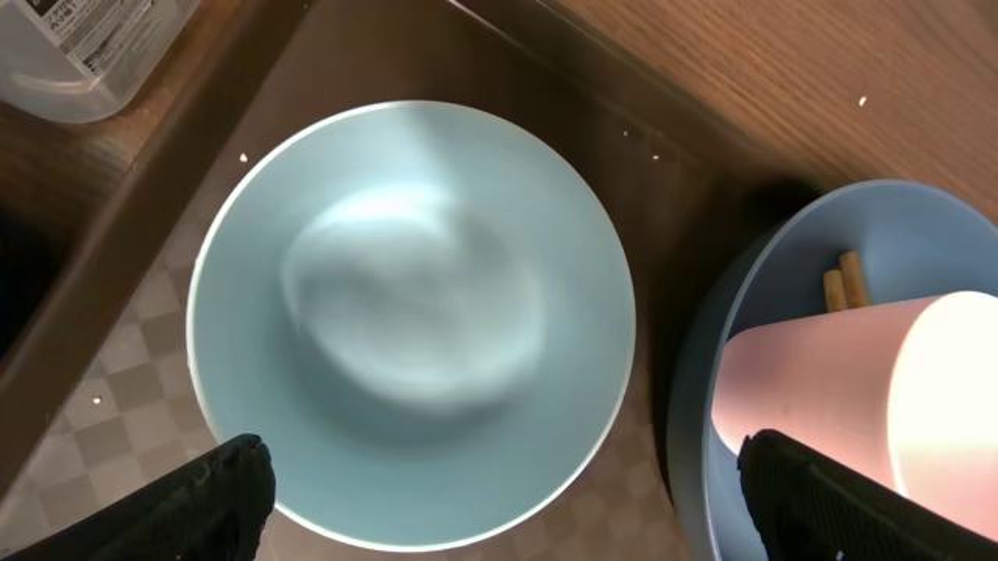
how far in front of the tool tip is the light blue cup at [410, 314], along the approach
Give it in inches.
3.2 inches

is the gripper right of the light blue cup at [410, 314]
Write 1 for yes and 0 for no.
1

